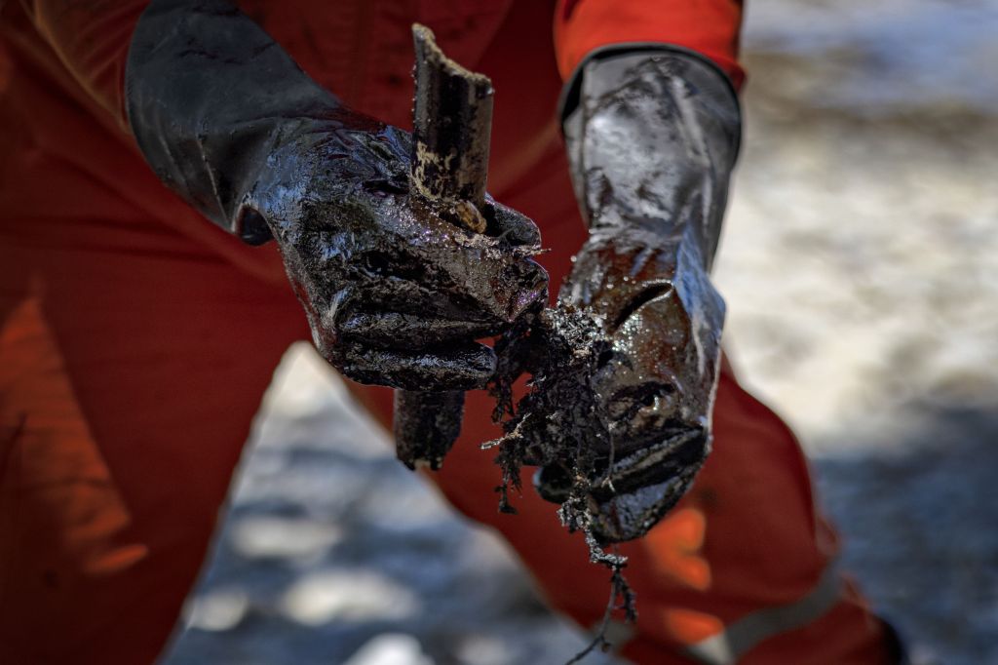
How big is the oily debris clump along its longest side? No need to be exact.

Around 7 inches, longest side.

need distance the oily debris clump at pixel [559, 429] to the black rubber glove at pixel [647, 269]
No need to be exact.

roughly 4 inches

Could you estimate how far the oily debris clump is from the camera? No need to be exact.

Roughly 37 inches from the viewpoint.

